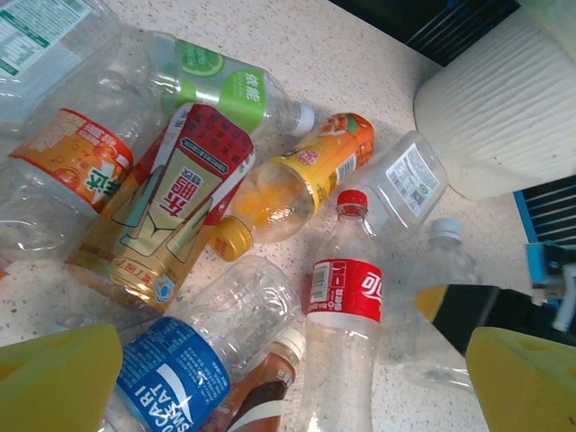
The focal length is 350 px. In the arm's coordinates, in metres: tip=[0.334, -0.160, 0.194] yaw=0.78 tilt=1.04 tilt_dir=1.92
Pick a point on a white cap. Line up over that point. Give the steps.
White cap: pixel (445, 229)
Spot straight below the gripper: (160, 357)
Offset right in the picture ≈ 0.369 m
Offset up in the picture ≈ 0.175 m
Picture right, in the arm's axes = (cos(yaw), sin(yaw)) = (cos(0.78), sin(0.78)) = (0.711, 0.703)
Picture up, in the arm's axes = (-sin(yaw), cos(yaw)) = (-0.703, 0.711)
Move = offset right × picture right + offset up × picture up = 0.369 × (0.711, 0.703) + 0.175 × (-0.703, 0.711) = (0.139, 0.384) m
New position = tip + move = (0.334, -0.160) + (0.139, 0.384) = (0.473, 0.224) m
Length of the move = √(0.139² + 0.384²) = 0.408 m
Lined up to begin with (within 0.02 m)? 0.408 ≥ 0.02, so no
